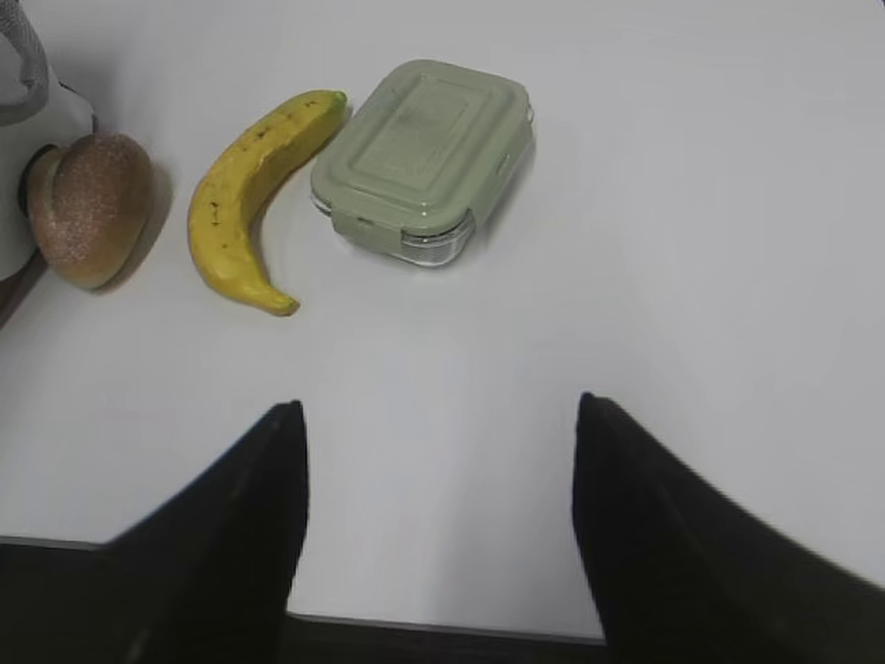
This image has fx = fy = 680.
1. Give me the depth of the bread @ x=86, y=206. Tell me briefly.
Roughly 394 millimetres.
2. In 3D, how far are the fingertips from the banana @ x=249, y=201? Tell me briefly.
355 millimetres in a straight line.
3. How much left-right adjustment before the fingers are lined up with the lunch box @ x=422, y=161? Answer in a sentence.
My estimate is 4 millimetres to the left.
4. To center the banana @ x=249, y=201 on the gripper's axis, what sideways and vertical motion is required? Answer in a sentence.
Shift 116 millimetres to the left and 47 millimetres down.
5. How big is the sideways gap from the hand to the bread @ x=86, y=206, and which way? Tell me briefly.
Maybe 198 millimetres to the left.
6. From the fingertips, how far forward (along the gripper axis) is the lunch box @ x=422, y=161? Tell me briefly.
296 millimetres along the approach axis.
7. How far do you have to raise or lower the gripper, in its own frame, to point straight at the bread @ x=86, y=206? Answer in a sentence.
The TCP, moving up or down in the gripper's frame to center on the bread @ x=86, y=206, needs to go 38 millimetres down.
